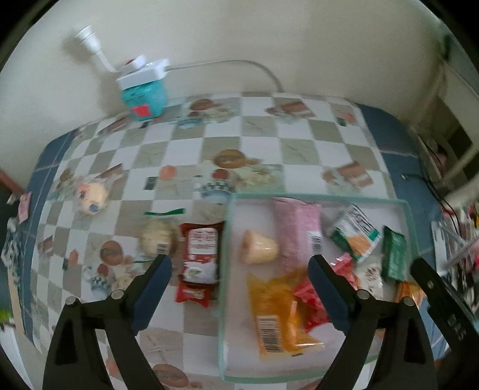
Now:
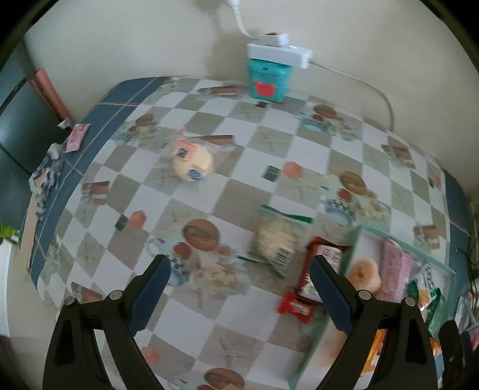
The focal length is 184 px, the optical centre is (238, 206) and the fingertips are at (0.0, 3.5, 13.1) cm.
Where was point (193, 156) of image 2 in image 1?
[89, 194]
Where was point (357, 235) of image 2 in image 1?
[229, 208]
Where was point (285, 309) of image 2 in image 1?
[180, 297]
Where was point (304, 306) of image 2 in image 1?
[195, 290]
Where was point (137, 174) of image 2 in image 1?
[67, 222]
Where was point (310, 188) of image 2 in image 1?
[184, 182]
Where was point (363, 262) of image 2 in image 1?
[246, 232]
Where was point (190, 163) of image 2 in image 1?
[89, 200]
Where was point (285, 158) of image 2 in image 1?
[161, 164]
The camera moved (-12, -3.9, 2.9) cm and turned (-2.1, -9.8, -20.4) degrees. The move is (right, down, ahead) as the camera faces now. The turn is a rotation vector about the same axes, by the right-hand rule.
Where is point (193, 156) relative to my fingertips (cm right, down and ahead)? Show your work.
Same point in image 1: (89, 194)
Lens distortion: too large to triangulate
Estimated depth ≈ 23.5 cm
Right of the camera ≈ -6.0 cm
Down from the camera ≈ -6.6 cm
Offset = (right, down, depth) − fingertips = (-6.0, -6.6, 23.5) − (0.0, 3.5, 13.1) = (-6.0, -10.1, 10.4) cm
If I closed now, would that point be between the fingertips? no
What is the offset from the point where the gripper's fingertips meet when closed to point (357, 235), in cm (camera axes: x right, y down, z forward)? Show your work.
Same point in image 1: (229, 208)
Lens distortion: too large to triangulate
Estimated depth ≈ 19.2 cm
Right of the camera ≈ 14.7 cm
Down from the camera ≈ 3.6 cm
Offset = (right, down, depth) − fingertips = (14.7, 3.6, 19.2) − (0.0, 3.5, 13.1) = (14.7, 0.1, 6.1) cm
If I closed now, would that point be between the fingertips? no
